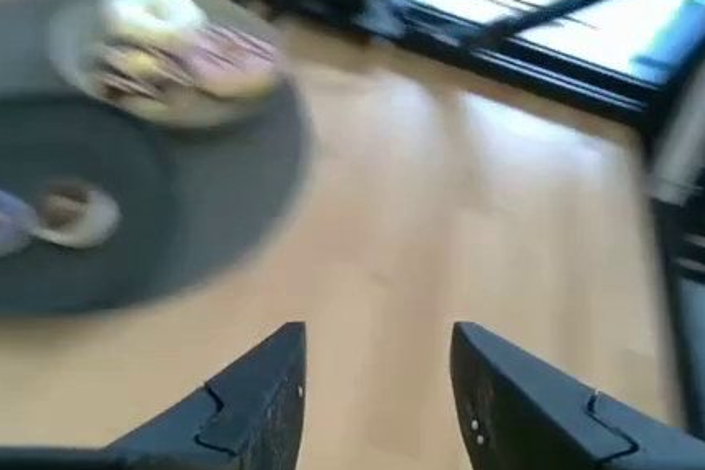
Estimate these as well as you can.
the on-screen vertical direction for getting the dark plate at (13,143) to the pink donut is up
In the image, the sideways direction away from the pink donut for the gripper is right.
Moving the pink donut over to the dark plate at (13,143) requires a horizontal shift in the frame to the left.
